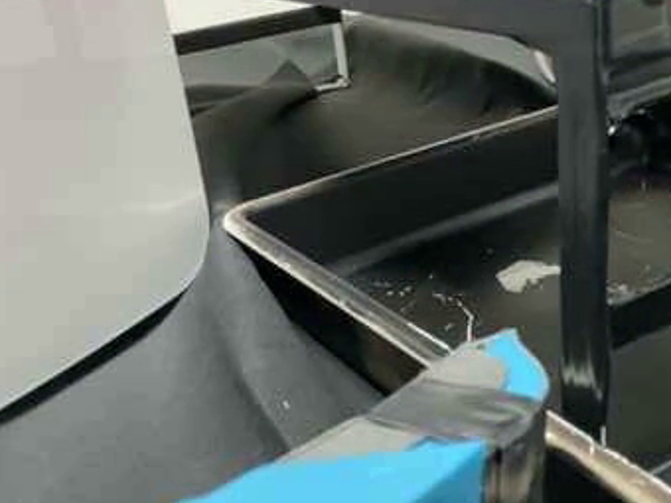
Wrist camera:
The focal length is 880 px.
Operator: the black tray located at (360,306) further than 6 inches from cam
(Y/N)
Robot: Y
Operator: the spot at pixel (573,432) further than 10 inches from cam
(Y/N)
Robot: N
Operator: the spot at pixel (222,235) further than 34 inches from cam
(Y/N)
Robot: N
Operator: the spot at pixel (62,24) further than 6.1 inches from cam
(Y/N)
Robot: Y
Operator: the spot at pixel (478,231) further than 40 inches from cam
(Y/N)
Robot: N
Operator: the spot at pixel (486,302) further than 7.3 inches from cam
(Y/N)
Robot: Y
